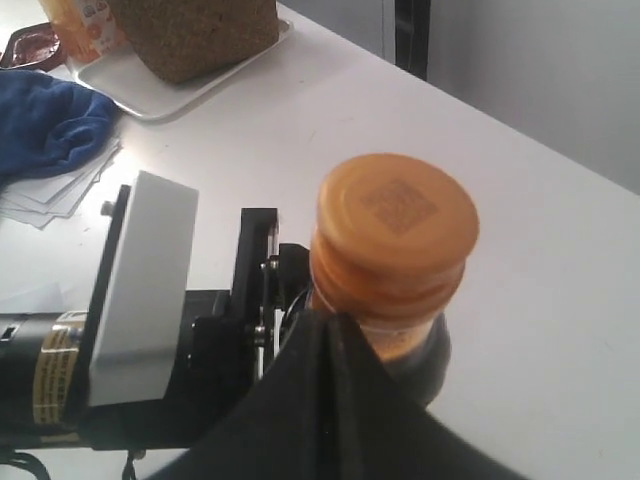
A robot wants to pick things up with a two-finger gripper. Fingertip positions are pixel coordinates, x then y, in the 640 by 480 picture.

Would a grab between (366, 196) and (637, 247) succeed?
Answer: No

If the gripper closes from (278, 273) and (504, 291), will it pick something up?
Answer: Yes

